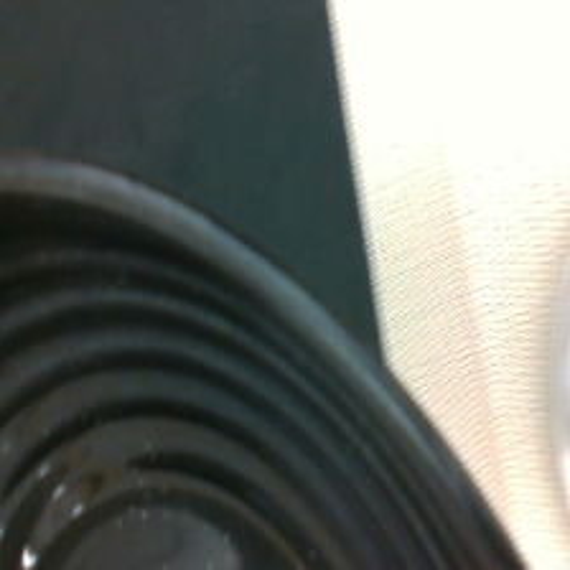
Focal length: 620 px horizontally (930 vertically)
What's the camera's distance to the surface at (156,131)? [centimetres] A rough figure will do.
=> 35 cm.
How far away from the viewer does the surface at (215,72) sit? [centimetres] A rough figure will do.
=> 34 cm.
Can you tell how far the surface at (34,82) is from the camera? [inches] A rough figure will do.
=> 14 in.
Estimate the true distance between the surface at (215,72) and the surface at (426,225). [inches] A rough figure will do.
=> 5 in.
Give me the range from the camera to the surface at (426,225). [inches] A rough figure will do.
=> 12 in.
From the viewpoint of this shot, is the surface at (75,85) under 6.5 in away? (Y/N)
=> N.
